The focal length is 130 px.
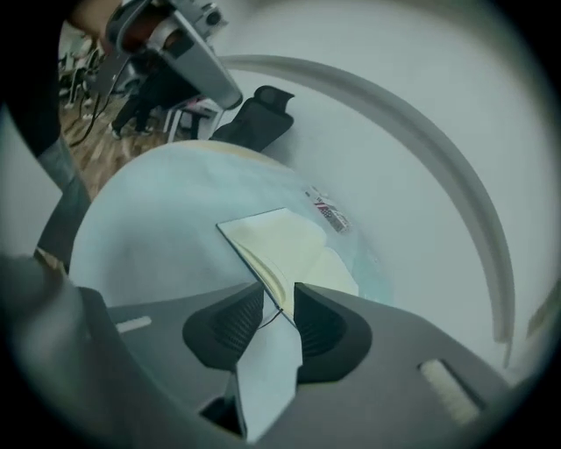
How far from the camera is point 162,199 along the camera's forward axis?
162mm

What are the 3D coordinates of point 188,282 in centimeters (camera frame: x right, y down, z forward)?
(-10.1, 6.7, 12.0)

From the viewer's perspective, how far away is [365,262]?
18.46 inches

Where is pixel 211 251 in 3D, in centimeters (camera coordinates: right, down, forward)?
(-9.2, 4.0, 16.3)

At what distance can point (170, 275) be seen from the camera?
0.112 metres

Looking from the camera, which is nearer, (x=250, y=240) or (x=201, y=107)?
(x=250, y=240)

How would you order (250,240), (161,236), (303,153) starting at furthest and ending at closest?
(303,153) > (250,240) > (161,236)

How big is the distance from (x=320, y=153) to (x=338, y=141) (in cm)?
15.2

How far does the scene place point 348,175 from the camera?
0.783 metres

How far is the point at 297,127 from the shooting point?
3.000 ft

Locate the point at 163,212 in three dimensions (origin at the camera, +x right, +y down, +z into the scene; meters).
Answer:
(-0.166, -0.012, 0.151)

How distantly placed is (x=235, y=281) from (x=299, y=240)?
158 mm

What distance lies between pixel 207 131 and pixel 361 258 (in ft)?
7.451

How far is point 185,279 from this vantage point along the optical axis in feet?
0.395

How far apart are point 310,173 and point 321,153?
162mm

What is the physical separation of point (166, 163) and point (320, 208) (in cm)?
51.7

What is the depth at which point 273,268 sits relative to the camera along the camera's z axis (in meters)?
0.191

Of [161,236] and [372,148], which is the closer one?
[161,236]

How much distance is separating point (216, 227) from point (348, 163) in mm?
877

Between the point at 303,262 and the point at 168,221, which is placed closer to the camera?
the point at 168,221

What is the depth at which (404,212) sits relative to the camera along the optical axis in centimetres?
62.3

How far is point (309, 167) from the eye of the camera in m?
0.917

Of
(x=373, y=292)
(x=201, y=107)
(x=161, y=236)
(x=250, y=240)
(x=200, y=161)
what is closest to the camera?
(x=161, y=236)
